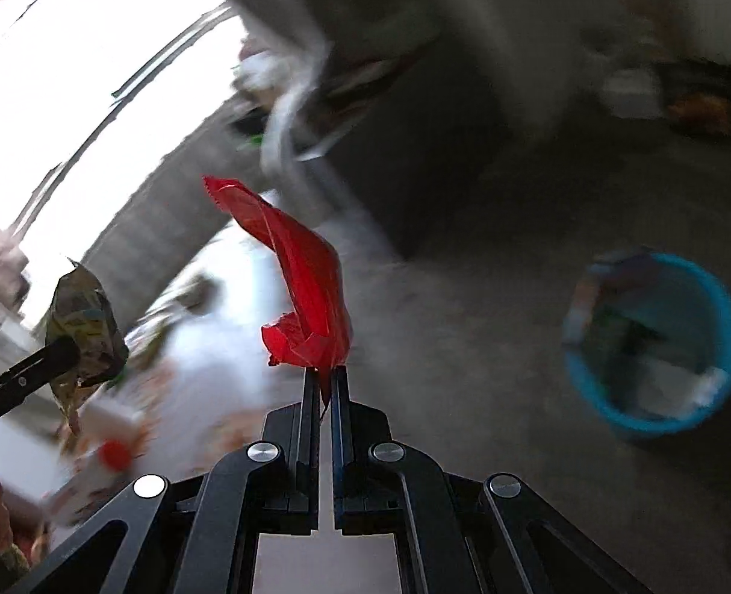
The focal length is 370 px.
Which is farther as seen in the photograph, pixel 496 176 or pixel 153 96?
pixel 153 96

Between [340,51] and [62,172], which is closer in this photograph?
[340,51]

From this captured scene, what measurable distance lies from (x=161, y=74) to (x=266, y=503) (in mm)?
2170

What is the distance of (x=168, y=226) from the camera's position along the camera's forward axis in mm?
1891

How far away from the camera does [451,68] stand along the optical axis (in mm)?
897

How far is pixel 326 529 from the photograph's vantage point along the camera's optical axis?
187 millimetres

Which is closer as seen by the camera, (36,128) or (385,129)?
(385,129)

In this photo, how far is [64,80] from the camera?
1305 millimetres

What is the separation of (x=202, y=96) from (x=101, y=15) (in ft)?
2.97

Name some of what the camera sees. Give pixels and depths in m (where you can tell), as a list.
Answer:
- red wrapper (308, 279): 0.125 m
- blue trash bucket (654, 346)
- bright window (49, 87)

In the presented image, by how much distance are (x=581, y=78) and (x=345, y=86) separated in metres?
0.85

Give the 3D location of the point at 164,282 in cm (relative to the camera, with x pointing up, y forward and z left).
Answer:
(8.7, 201.1, 121.1)

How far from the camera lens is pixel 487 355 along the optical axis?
28.69 inches

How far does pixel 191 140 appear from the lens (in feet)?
5.75

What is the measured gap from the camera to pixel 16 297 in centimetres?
114.7

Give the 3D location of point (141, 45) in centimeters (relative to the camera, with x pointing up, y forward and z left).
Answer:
(145.1, 146.7, 124.2)

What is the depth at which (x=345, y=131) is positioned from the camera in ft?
2.66

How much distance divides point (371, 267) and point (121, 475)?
90.1cm
